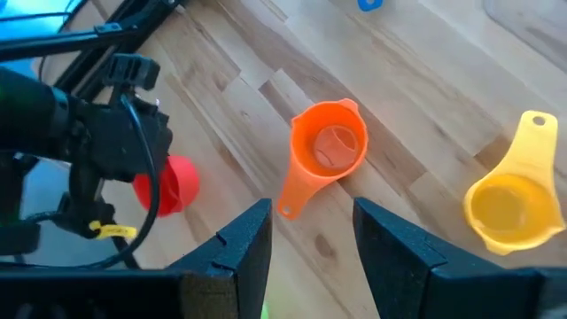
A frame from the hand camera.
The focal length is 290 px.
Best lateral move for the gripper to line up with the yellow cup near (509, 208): right.
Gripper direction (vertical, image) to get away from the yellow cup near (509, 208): up.
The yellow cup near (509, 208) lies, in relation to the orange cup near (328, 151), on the right side of it in the image.
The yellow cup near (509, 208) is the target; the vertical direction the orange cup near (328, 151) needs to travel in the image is down.
